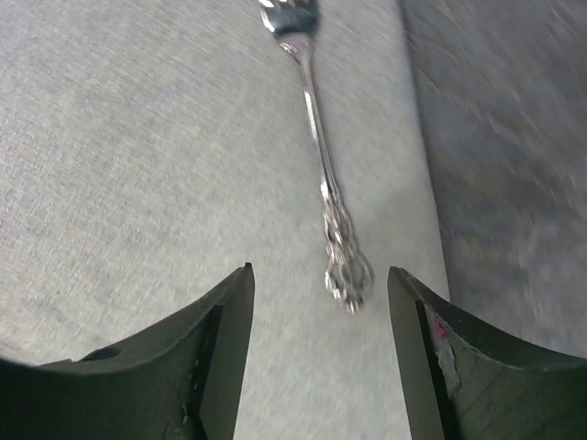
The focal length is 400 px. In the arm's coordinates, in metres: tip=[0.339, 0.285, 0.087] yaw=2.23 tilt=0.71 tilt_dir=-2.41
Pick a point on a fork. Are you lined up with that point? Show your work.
Fork: at (324, 156)
Going straight down, the gripper lands at: (329, 241)
Offset right in the picture ~ -0.003 m
Offset up in the picture ~ 0.044 m
Picture right, in the arm's axes = (cos(yaw), sin(yaw)) = (cos(2.23), sin(2.23)) = (-0.612, 0.790)
Picture up, in the arm's axes = (-sin(yaw), cos(yaw)) = (-0.790, -0.612)
Move = offset right * picture right + offset up * picture up = -0.003 * (-0.612, 0.790) + 0.044 * (-0.790, -0.612) = (-0.033, -0.029) m
Goal = tip + move = (0.339, 0.285) + (-0.033, -0.029) = (0.306, 0.256) m
Distance to move = sqrt((-0.033)**2 + (-0.029)**2) = 0.044 m
Lined up (within 0.02 m)? 0.044 >= 0.02, so no
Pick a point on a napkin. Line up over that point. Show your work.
Napkin: at (144, 159)
Going straight down, the gripper lands at: (329, 241)
Offset right in the picture ~ -0.100 m
Offset up in the picture ~ 0.043 m
Picture right, in the arm's axes = (cos(yaw), sin(yaw)) = (cos(2.23), sin(2.23)) = (-0.612, 0.790)
Picture up, in the arm's axes = (-sin(yaw), cos(yaw)) = (-0.790, -0.612)
Move = offset right * picture right + offset up * picture up = -0.100 * (-0.612, 0.790) + 0.043 * (-0.790, -0.612) = (0.027, -0.105) m
Goal = tip + move = (0.339, 0.285) + (0.027, -0.105) = (0.366, 0.180) m
Distance to move = sqrt(0.027**2 + (-0.105)**2) = 0.108 m
Lined up to begin with (within 0.02 m)? 0.108 >= 0.02, so no
